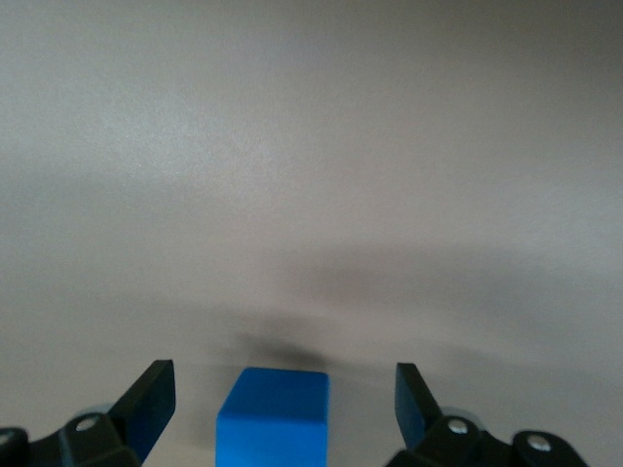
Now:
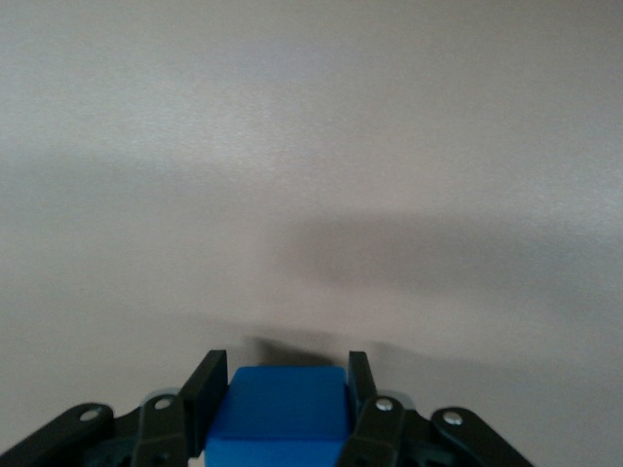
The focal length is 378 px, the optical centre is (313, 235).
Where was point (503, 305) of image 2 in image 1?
[451, 322]
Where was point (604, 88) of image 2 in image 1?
[527, 157]
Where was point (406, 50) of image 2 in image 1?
[380, 118]
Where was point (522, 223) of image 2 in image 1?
[466, 257]
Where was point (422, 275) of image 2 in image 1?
[387, 297]
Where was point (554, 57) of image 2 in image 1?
[491, 132]
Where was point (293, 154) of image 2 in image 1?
[287, 194]
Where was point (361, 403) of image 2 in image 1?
on the gripper
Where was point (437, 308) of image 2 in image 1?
[398, 324]
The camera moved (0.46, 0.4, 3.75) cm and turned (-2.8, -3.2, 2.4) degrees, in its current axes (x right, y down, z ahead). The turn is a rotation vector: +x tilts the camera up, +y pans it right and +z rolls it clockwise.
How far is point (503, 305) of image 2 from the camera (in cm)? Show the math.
Match in image 1: (451, 322)
Lens distortion: small
With the camera's turn undone = (451, 322) rotated by (2.8, 3.2, -2.4) degrees = (477, 298)
Shift in x = 477 - 503 = -26 px
Pixels from centre = 477 - 313 = 164 px
Depth = (focal length × move right - pixels from centre × move ahead) / shift = (378 × 0.46 - 164 × 3.75) / (-26) = (173.88 - 615) / (-26) = -441.12 / (-26) = 17.0 cm
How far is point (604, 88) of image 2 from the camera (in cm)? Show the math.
Match in image 1: (527, 157)
Lens distortion: small
With the camera's turn undone = (527, 157) rotated by (2.8, 3.2, -2.4) degrees = (555, 125)
Shift in x = 555 - 604 = -49 px
Pixels from centre = 555 - 313 = 242 px
Depth = (focal length × move right - pixels from centre × move ahead) / shift = (378 × 0.46 - 242 × 3.75) / (-49) = (173.88 - 907.5) / (-49) = -733.62 / (-49) = 15.0 cm
